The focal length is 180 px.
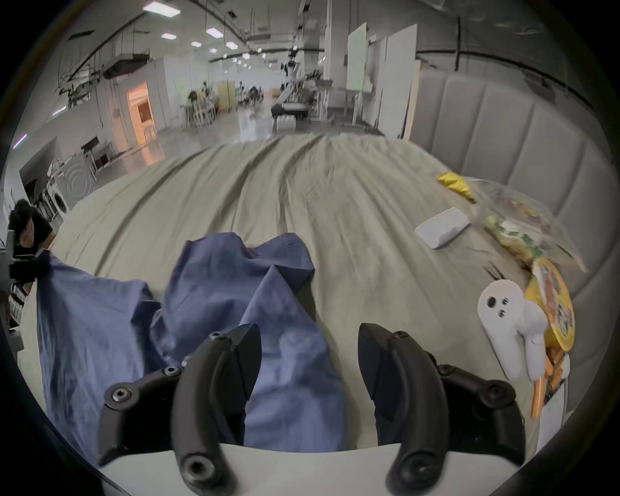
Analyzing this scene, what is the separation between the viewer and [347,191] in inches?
12.60

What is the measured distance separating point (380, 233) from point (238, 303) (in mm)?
203

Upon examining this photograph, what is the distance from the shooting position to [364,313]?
0.173m

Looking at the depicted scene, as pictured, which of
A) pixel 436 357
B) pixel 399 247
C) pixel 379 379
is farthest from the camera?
pixel 399 247

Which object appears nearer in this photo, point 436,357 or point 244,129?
point 436,357

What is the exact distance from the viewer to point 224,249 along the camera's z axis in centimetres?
18.9

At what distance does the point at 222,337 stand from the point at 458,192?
524mm

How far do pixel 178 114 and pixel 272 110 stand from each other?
4105 mm

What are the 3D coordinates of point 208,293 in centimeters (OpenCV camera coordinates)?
(-10.1, 4.5, 16.0)

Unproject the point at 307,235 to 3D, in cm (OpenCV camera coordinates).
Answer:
(-0.4, -1.7, 24.3)

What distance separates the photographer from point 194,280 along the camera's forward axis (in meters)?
0.169

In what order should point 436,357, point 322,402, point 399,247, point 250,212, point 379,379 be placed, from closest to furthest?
point 379,379 < point 322,402 < point 436,357 < point 399,247 < point 250,212

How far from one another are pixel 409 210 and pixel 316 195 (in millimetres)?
166

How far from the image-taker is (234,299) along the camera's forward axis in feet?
0.520

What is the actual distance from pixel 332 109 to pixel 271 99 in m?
2.348

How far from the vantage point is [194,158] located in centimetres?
48.0

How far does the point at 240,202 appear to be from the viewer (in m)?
0.294

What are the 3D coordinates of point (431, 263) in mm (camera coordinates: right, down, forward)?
(164, 21, 213)

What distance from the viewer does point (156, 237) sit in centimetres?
23.8

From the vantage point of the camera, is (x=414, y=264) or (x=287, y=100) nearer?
(x=414, y=264)

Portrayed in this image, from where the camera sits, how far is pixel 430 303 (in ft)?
0.580

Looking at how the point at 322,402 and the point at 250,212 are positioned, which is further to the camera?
the point at 250,212

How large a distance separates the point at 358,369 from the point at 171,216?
14.67 inches
